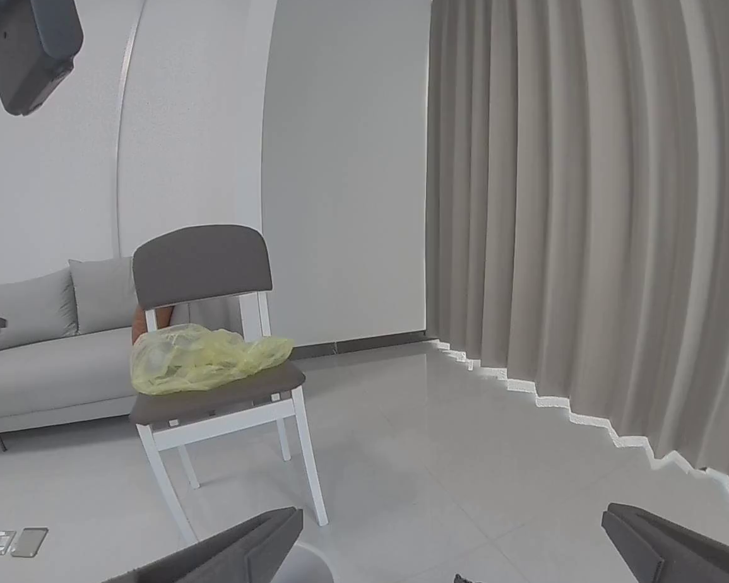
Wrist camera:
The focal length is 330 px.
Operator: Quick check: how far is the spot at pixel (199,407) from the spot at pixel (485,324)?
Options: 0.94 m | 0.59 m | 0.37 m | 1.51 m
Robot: 1.51 m
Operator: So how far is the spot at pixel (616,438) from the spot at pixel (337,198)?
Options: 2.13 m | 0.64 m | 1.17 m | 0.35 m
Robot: 2.13 m
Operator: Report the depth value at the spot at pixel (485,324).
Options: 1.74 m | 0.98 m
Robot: 1.74 m
